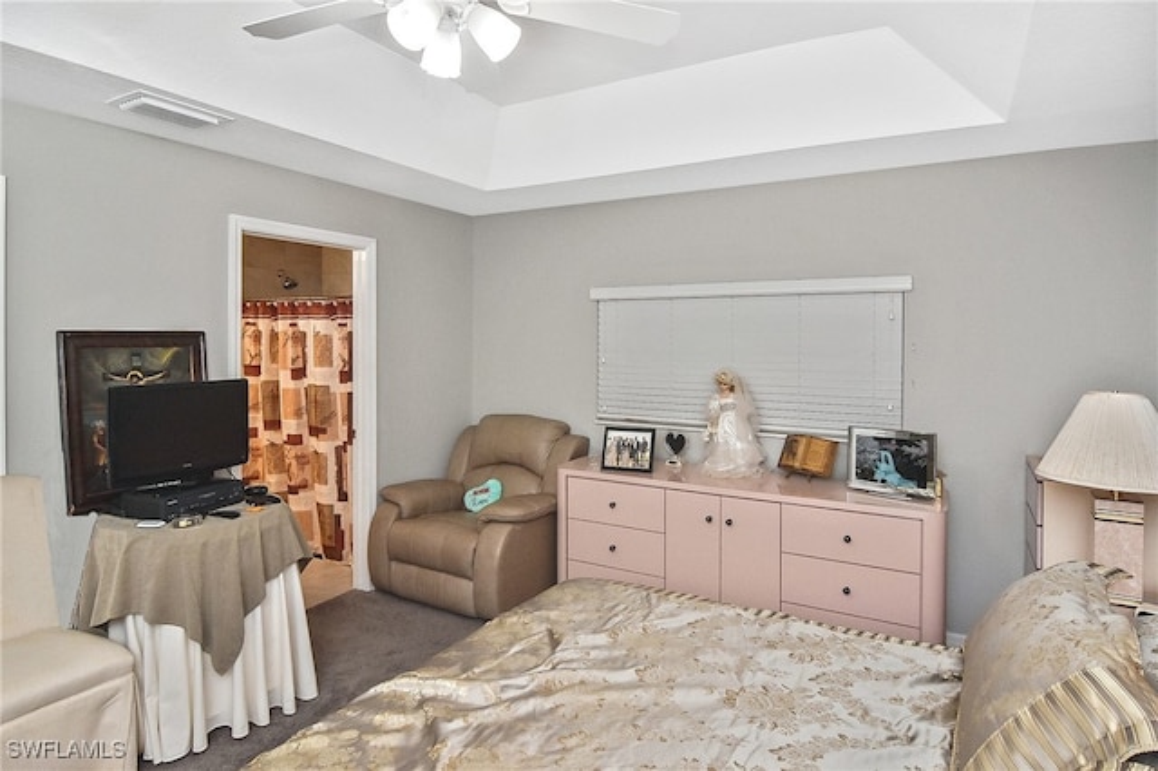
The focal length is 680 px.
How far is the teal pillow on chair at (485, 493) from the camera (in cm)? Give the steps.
Edges: (463, 505), (503, 485)
Physical size ≈ 27.6 cm
Size in pixels = sqrt((503 - 463)^2 + (505 - 485)^2) = 45 px
Depth = focal length * physical size / size in pixels = 680 * 27.6 / 45 = 417.1 cm
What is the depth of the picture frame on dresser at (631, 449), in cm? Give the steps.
Edges: (602, 449), (654, 449)
Physical size ≈ 30.0 cm
Size in pixels = 654 - 602 = 52 px
Depth = focal length * physical size / size in pixels = 680 * 30.0 / 52 = 392.3 cm
